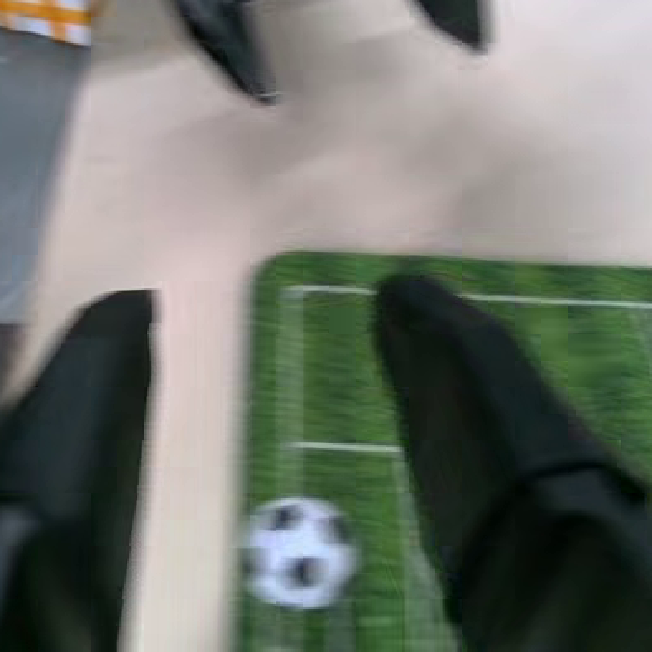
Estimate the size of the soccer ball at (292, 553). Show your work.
Real size ≈ 2.8 cm
Opposite edges: (244, 553), (358, 553)
Size in pixels = 358 - 244 = 114 px
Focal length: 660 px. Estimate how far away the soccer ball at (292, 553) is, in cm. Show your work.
Depth = focal length * real size / size in pixels = 660 * 2.8 / 114 = 16.2 cm
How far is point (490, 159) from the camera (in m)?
0.233
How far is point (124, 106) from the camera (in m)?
0.247
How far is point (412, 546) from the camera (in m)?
0.161
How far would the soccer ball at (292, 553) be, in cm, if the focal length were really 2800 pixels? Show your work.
Depth = focal length * real size / size in pixels = 2800 * 2.8 / 114 = 68.8 cm
